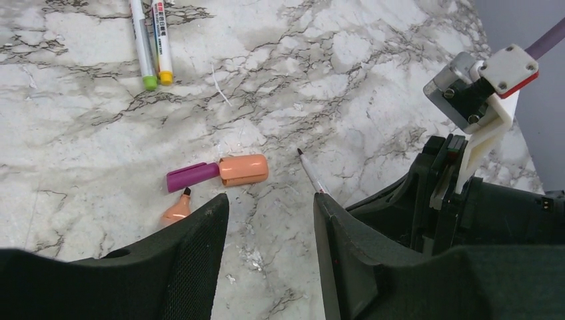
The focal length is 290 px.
The lateral offset of the pen at (x=138, y=16) from the gripper fingertips is 106 mm left.
The left/right displacement of the purple cap at (x=189, y=176) relative to the tool tip is 64 mm left.
In the gripper's forward direction, the gap from the tips to the pen at (x=138, y=16) measures 151 mm.
